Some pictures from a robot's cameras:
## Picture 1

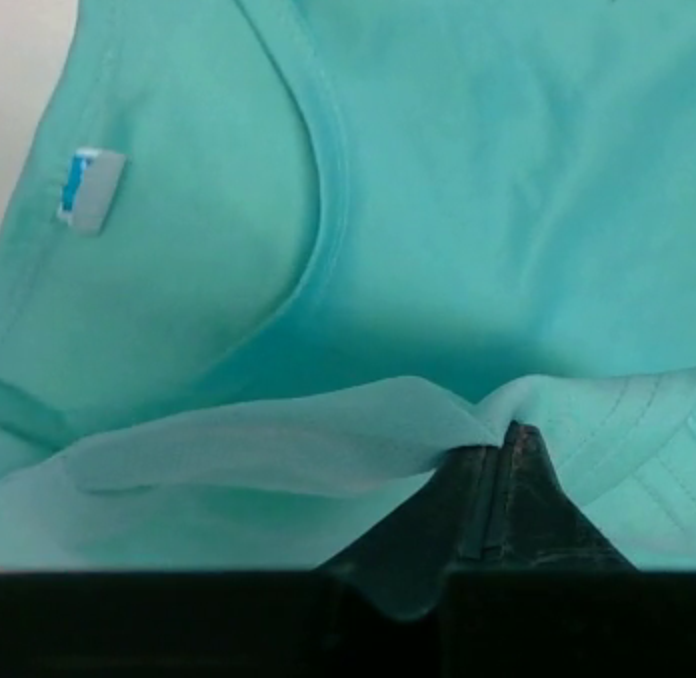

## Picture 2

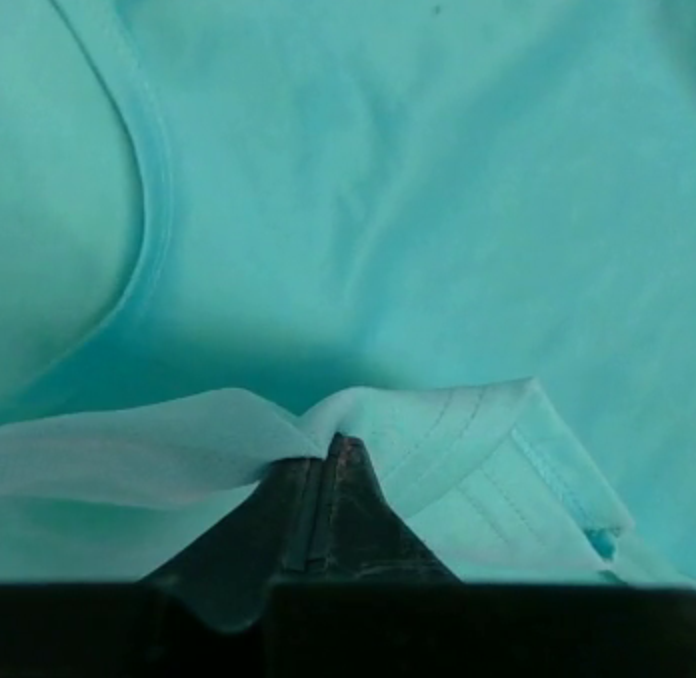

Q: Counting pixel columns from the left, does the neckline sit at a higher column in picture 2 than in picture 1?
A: No
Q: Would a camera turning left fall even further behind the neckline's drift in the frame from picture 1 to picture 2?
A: No
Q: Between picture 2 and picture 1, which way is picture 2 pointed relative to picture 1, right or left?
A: Right
